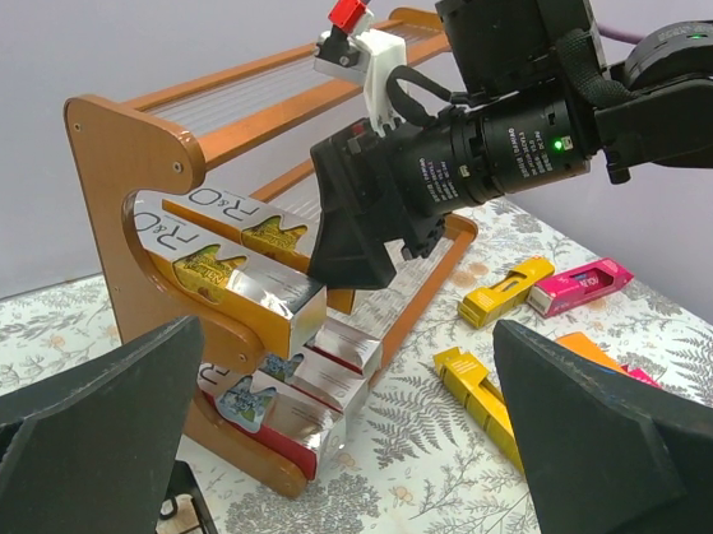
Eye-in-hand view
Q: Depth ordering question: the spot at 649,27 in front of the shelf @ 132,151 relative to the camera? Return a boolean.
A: False
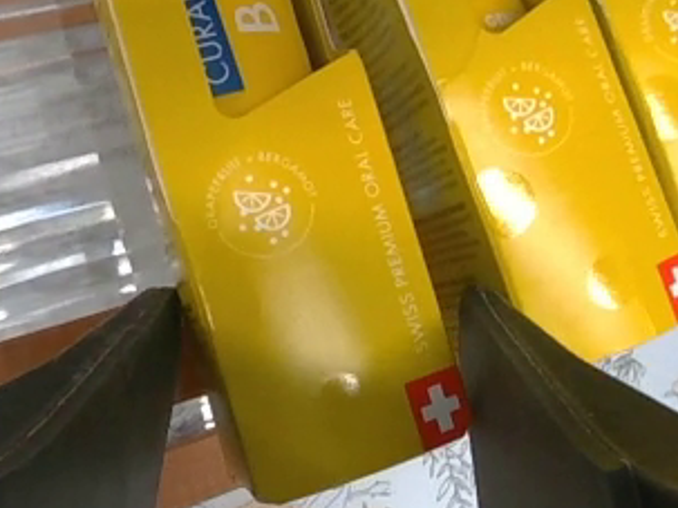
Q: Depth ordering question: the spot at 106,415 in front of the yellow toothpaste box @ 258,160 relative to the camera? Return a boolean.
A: True
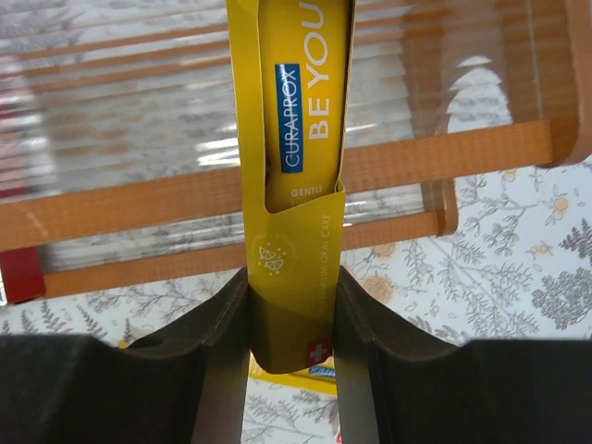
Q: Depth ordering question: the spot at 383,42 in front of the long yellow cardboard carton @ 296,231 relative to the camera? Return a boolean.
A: False
